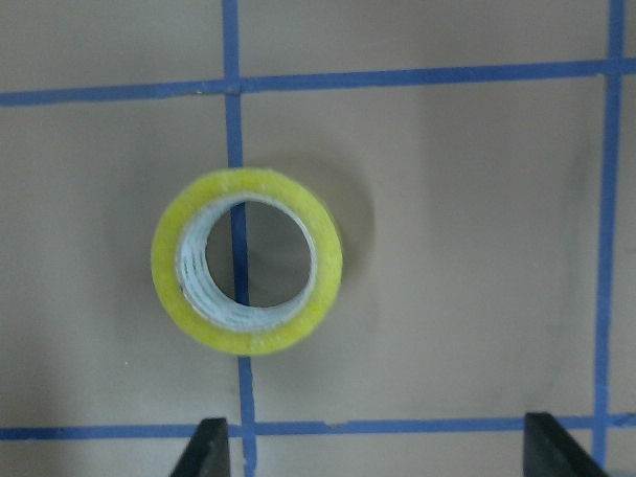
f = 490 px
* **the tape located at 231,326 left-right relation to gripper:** Left
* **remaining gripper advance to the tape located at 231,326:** 127 millimeters
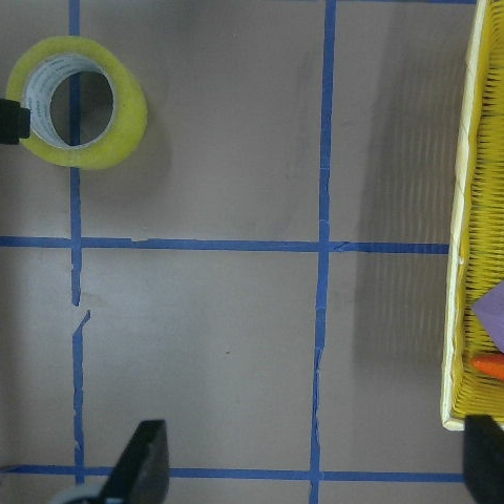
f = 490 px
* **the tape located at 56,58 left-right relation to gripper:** Left
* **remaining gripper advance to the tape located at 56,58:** 279 millimeters
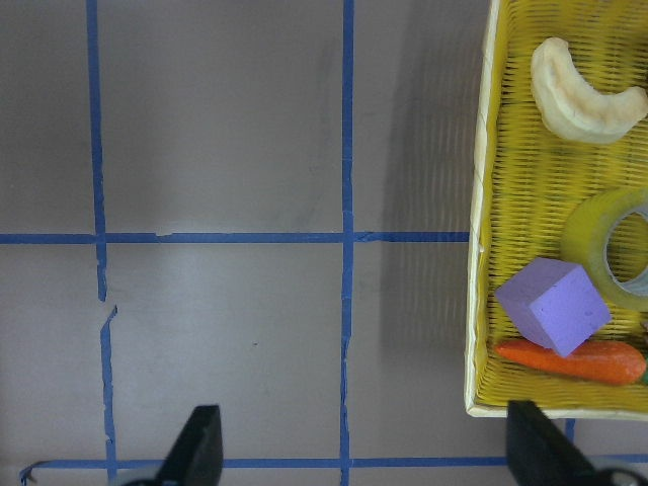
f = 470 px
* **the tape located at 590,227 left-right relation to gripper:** Right
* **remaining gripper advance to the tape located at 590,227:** 271 millimeters
